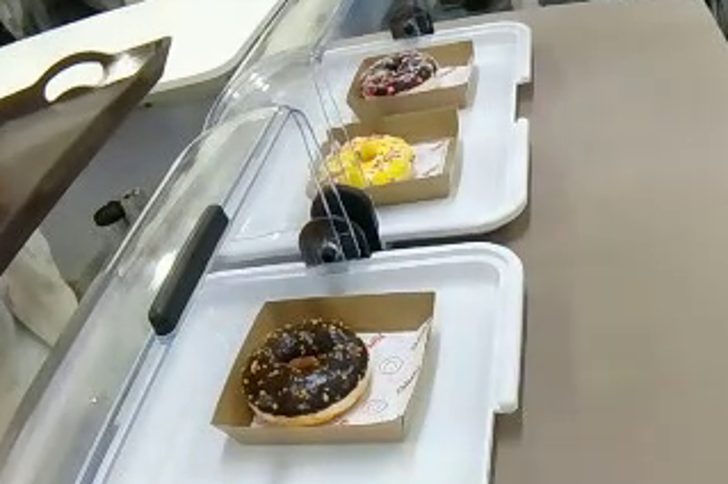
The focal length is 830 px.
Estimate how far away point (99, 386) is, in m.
0.364
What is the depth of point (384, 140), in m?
0.804
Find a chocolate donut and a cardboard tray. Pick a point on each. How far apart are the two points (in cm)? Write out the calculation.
Chocolate donut: pixel (306, 377), depth ≈ 56.9 cm
Cardboard tray: pixel (398, 313), depth ≈ 62.4 cm
Difference across the image ≈ 7.6 cm
Depth difference = 62.4 − 56.9 = 5.5 cm
Distance = √(difference across the image² + depth difference²) = √(7.6² + 5.5²) = 9.4 cm
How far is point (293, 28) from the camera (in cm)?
67.5
